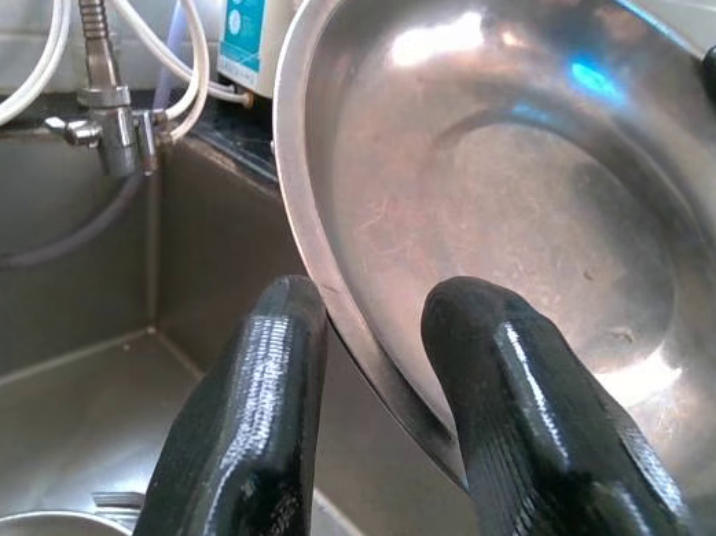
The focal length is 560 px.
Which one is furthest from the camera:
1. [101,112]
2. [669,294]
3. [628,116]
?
[101,112]

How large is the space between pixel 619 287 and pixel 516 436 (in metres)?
0.129

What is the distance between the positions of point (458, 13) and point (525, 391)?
0.153 metres

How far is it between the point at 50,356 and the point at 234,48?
0.313 meters

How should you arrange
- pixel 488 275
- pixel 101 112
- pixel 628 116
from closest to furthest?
pixel 488 275, pixel 628 116, pixel 101 112

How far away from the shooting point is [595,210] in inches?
7.37

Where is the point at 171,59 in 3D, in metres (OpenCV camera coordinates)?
(-0.141, -0.158, 0.407)

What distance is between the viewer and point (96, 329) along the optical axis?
0.497 metres

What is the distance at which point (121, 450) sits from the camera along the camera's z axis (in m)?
0.424

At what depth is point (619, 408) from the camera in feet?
0.220

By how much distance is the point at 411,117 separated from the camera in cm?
16.6

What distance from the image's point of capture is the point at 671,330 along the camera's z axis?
0.571 feet

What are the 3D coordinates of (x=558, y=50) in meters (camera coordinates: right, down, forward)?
(0.073, -0.080, 0.200)

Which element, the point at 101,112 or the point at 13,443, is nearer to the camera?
the point at 101,112

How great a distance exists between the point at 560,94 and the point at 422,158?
74 millimetres

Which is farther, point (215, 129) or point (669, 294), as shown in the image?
point (215, 129)

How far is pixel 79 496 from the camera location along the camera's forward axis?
38.5 cm

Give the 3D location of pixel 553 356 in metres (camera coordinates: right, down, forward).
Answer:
(0.025, 0.011, 0.071)

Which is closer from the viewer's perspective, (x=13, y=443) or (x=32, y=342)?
(x=13, y=443)

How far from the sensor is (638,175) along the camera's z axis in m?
0.200

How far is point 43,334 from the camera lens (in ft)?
1.503

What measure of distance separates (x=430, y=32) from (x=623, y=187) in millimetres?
89

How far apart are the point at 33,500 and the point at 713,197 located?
43.8 cm
